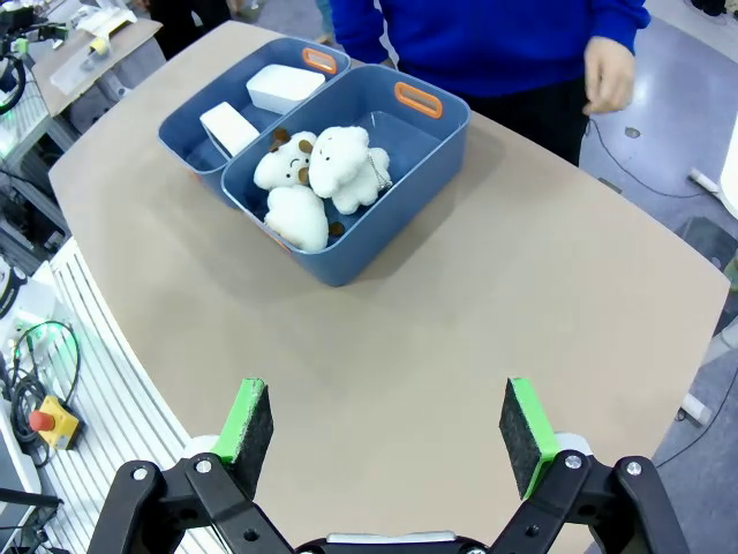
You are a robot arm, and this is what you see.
Is the spot at pixel 669,416 nearer to the camera than the spot at pixel 490,16, or the other way round?
1. the spot at pixel 669,416
2. the spot at pixel 490,16
=> 1
From the camera's point of view, which is nearer: the spot at pixel 203,252 or the spot at pixel 360,354?
1. the spot at pixel 360,354
2. the spot at pixel 203,252
=> 1
For my depth test, please say which of the spot at pixel 396,207 and the spot at pixel 218,515 is the farther object.
1. the spot at pixel 396,207
2. the spot at pixel 218,515
=> 1
Find the distance between the spot at pixel 669,416 and the spot at pixel 360,354.
1. 31 in
2. 14 in
=> 2
I'd like the distance from the camera to the spot at pixel 251,296.
1. 2 in
2. 10 in
3. 5 in
4. 20 in
=> 4
How far off is the spot at pixel 490,16 from the spot at pixel 251,296?
1. 12 in
2. 21 in
=> 2
Determine the distance from the spot at pixel 203,252 to the spot at pixel 396,207.
1. 7 in
2. 11 in
3. 4 in
4. 2 in
=> 2
